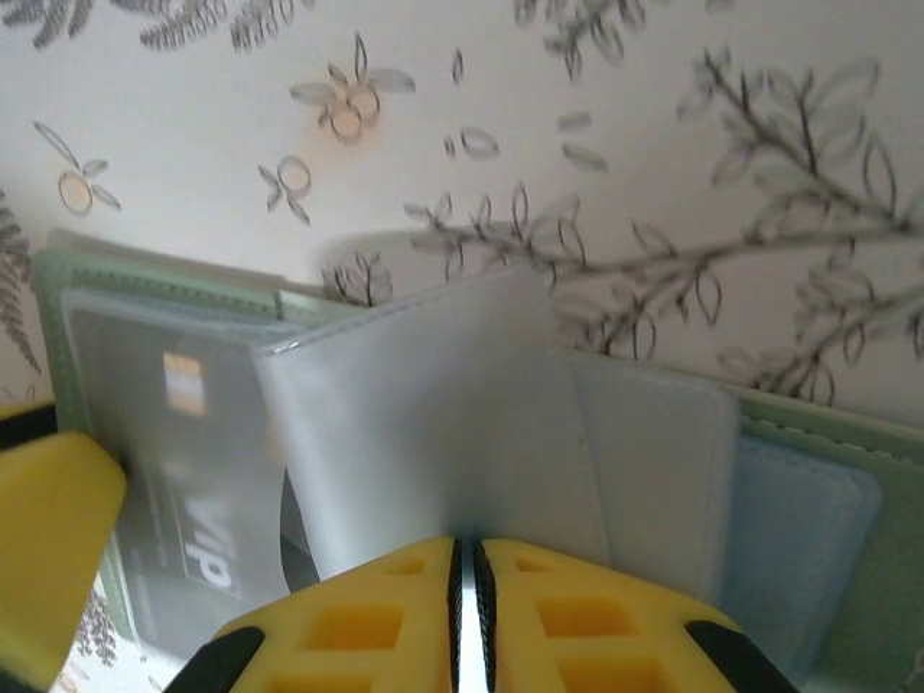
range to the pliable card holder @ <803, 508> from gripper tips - 5.0 cm
